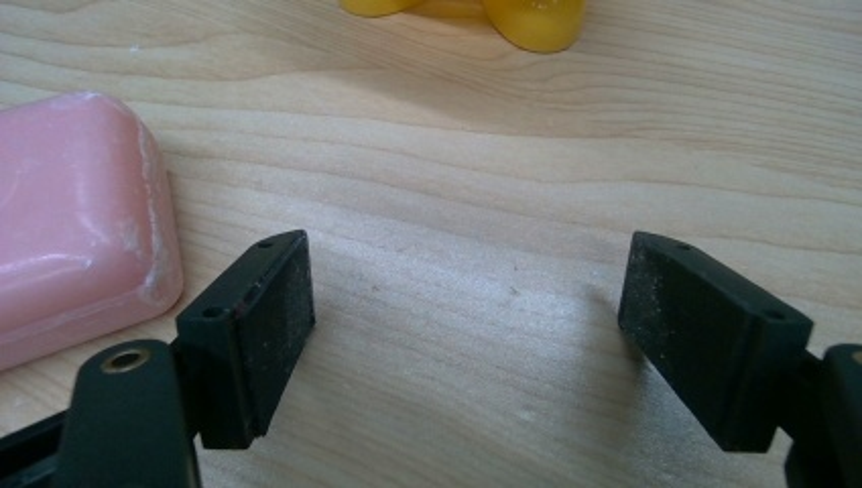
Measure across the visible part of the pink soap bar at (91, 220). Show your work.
Actual size ≈ 5.4 cm
Endpoints: (91, 94), (91, 338)
Size in the image = 338 - 94 = 244 px
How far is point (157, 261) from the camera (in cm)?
9.1
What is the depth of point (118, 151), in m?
0.096
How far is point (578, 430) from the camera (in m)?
0.093
